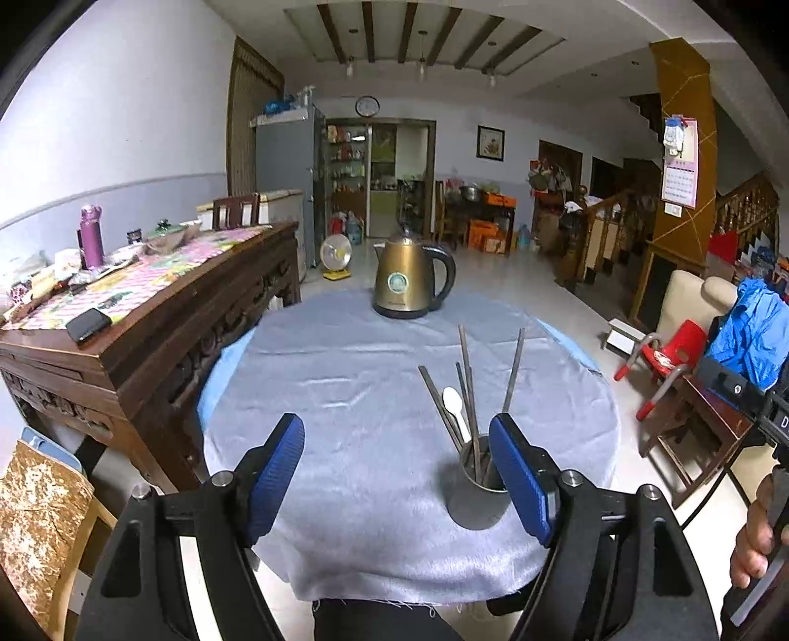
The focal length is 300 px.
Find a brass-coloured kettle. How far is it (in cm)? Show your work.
Location: (407, 272)
Opposite edges: (414, 235), (414, 317)
Size in pixels = 317 - 235 = 82 px
Actual size ≈ 20.5 cm
Depth = focal length × actual size / size in pixels = 300 × 20.5 / 82 = 75.0 cm
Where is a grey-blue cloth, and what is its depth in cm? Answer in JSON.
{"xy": [363, 526], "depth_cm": 29.6}
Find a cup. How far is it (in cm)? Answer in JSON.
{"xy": [475, 506], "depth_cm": 26.4}
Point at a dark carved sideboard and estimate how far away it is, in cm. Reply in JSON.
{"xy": [135, 364], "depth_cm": 32.4}
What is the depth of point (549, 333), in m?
0.72
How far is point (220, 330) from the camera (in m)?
0.61
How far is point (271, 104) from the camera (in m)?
2.25
